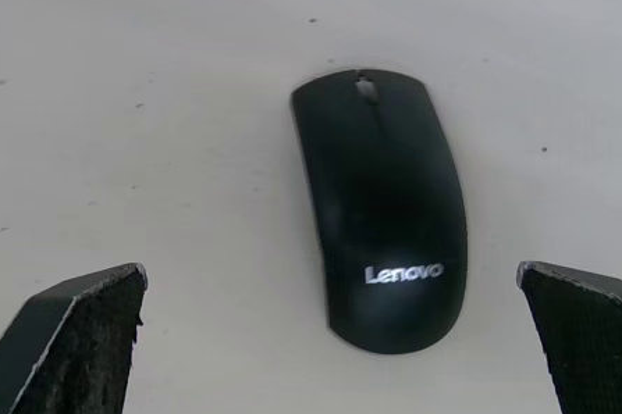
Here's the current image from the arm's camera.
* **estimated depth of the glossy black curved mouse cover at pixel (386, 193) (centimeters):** 18.2
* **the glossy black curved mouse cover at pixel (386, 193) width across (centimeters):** 5.1
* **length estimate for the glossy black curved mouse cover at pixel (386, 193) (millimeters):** 106
